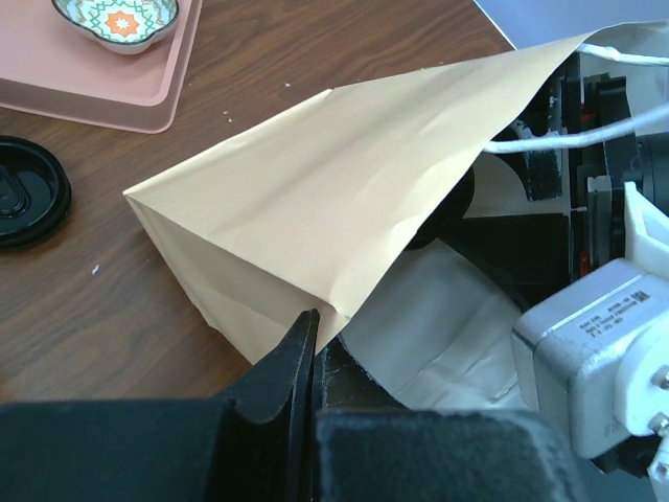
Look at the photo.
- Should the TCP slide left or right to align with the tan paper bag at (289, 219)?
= left
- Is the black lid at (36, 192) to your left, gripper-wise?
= yep
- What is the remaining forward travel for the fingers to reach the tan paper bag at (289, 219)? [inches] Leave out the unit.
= 1.5
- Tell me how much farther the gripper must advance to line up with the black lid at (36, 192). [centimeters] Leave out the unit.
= 17.4
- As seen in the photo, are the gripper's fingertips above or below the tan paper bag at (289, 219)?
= below
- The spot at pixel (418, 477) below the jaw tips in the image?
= yep
